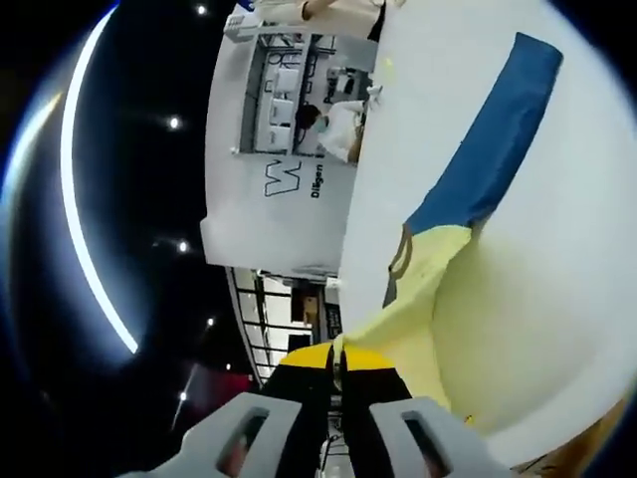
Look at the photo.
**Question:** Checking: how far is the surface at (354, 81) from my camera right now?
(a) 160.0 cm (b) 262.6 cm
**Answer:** (a) 160.0 cm

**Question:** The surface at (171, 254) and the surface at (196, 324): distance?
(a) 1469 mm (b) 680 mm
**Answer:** (a) 1469 mm

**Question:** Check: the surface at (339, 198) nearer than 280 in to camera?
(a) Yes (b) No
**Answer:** (a) Yes

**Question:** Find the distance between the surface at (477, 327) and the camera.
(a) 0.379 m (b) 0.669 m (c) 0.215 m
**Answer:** (c) 0.215 m

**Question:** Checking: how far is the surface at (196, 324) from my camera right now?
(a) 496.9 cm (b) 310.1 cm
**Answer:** (b) 310.1 cm

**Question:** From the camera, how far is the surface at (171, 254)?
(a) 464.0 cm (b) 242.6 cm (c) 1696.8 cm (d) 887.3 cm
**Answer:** (b) 242.6 cm

